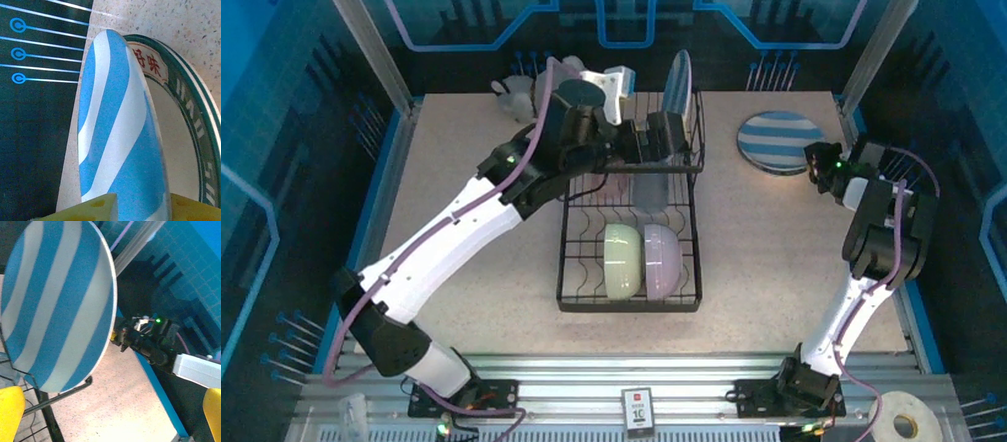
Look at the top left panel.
Would the hand remain short of the green-rimmed plate near (201, 151) following a 1 centimeter forward move along its axis? (Y/N) Y.
Give me the in-plane correction for aiming the gripper at the green-rimmed plate near (201, 151). Right: 3.2 centimeters, up: 1.5 centimeters.
